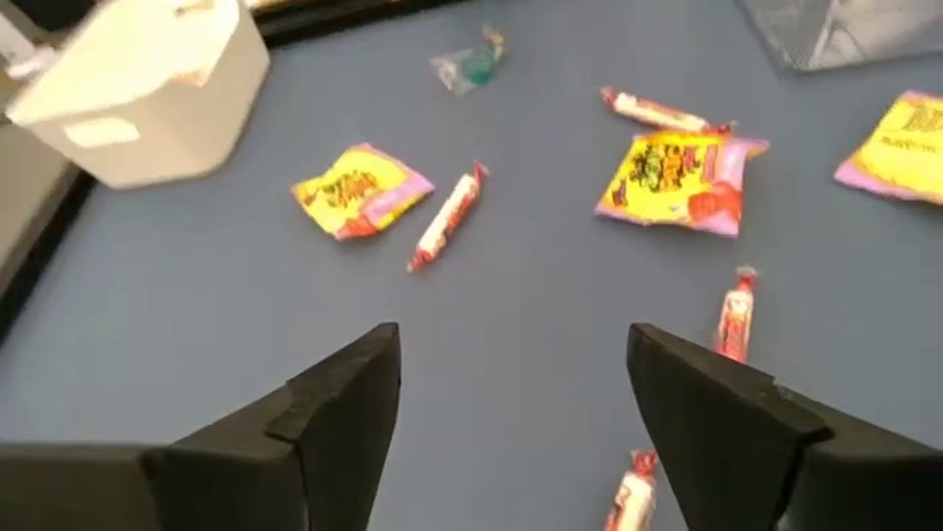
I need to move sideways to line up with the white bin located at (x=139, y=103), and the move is 0.252 metres left.
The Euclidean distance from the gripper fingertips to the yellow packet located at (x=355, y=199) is 0.241 metres.
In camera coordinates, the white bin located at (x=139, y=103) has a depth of 0.339 metres.
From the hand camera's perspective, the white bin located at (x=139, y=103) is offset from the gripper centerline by 0.052 metres up.
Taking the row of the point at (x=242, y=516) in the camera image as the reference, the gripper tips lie above it.
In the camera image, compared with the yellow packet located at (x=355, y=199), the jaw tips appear lower.
